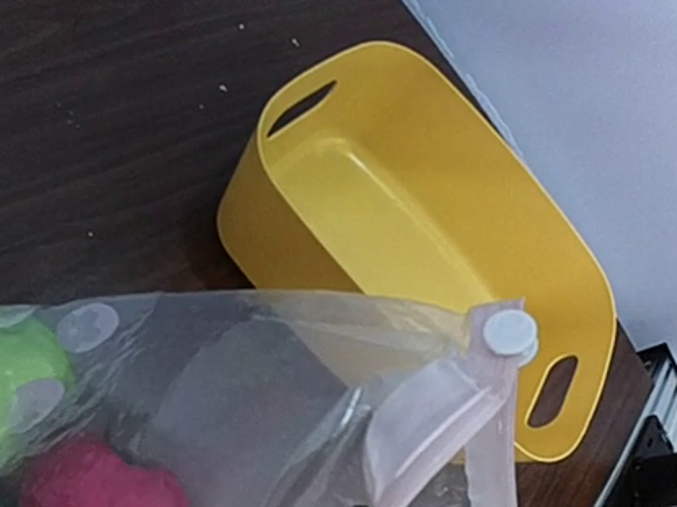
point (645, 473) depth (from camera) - 50.5 centimeters.
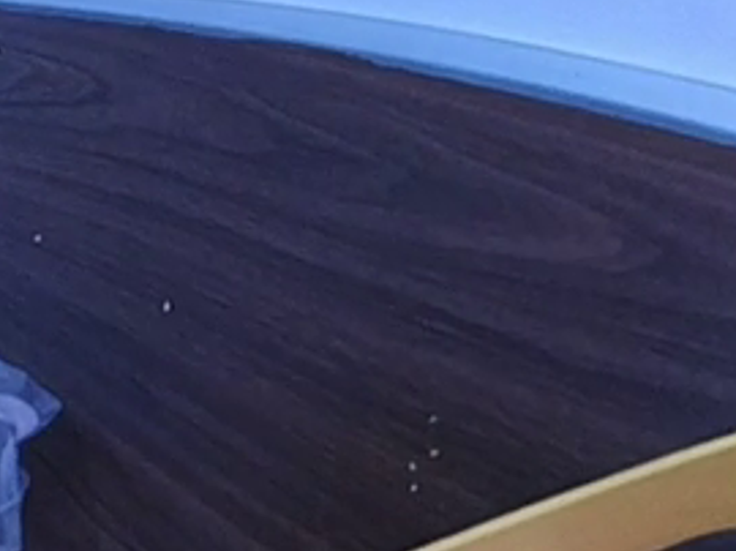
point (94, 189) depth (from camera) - 44.6 centimeters.
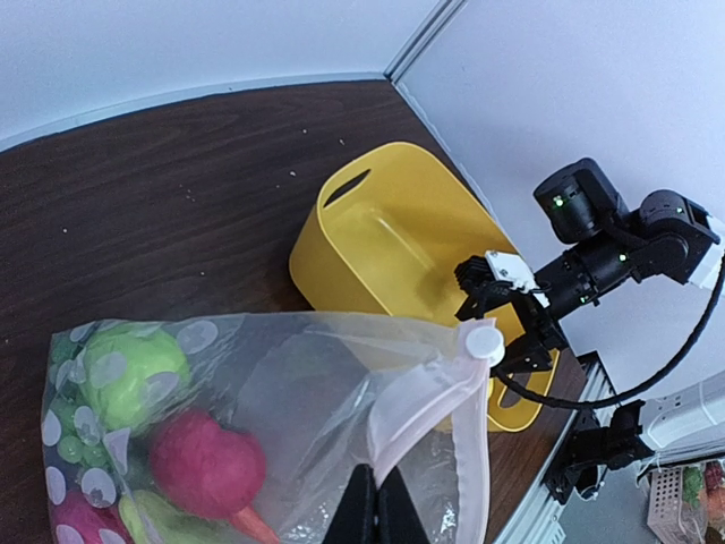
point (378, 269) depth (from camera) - 46.9 centimeters.
